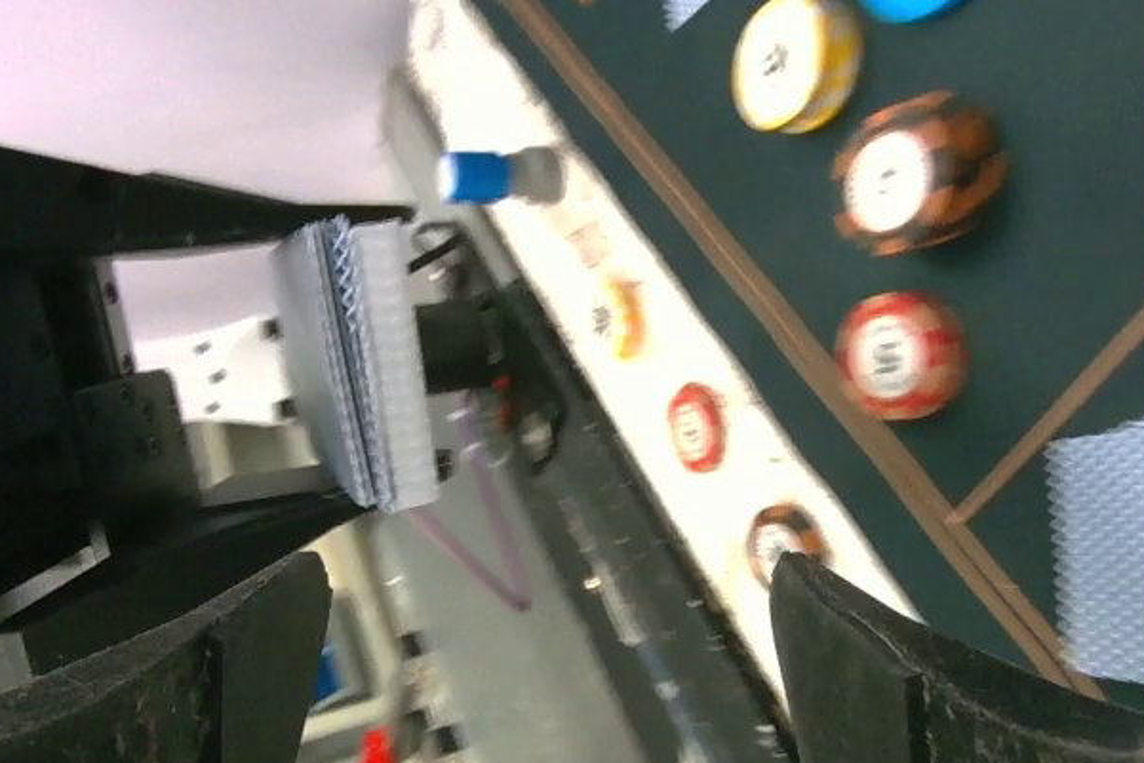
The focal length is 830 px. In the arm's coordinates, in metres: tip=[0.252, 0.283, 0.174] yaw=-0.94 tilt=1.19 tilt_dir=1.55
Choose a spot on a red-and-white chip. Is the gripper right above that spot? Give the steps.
Red-and-white chip: pixel (697, 423)
Spot straight below the gripper: (1097, 453)
Error right in the picture ≈ -0.176 m
Error up in the picture ≈ -0.026 m, ignoring height (the point only appears above the landing spot because of the viewpoint)
Picture right, in the arm's axes = (cos(yaw), sin(yaw)) = (cos(-0.94), sin(-0.94)) = (0.590, -0.808)
Picture up, in the arm's axes = (-sin(yaw), cos(yaw)) = (0.808, 0.590)
Move = error right × picture right + error up × picture up = -0.176 × (0.590, -0.808) + (-0.026) × (0.808, 0.590) = (-0.125, 0.127) m
New position = tip + move = (0.252, 0.283) + (-0.125, 0.127) = (0.127, 0.410) m
Length of the move = √((-0.125)² + 0.127²) = 0.178 m
Lined up (within 0.02 m)? 0.178 ≥ 0.02, so no
